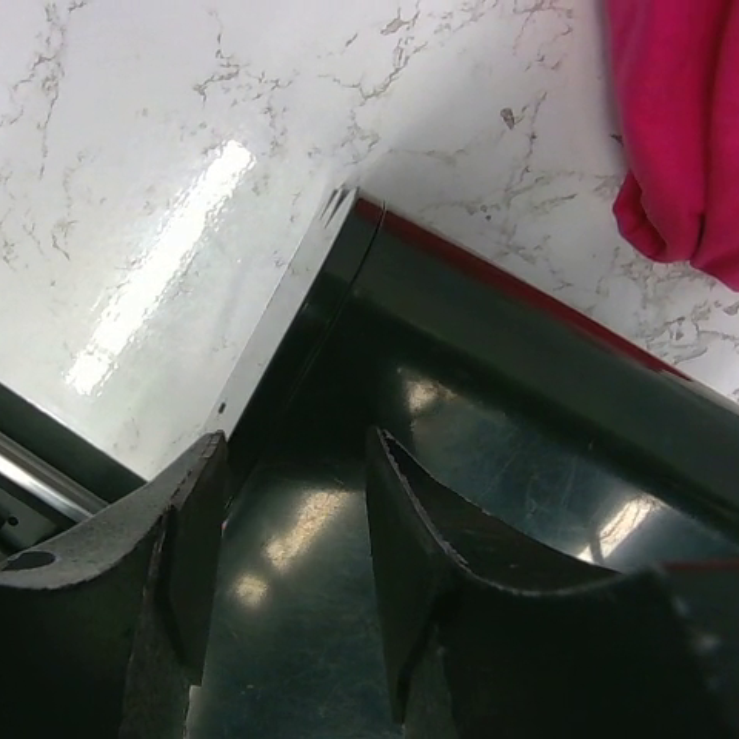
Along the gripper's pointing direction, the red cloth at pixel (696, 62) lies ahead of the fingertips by 7 inches.
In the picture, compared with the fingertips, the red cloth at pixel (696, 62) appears higher.
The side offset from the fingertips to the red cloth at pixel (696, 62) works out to 7 inches right.
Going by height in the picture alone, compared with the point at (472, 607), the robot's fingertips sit higher.
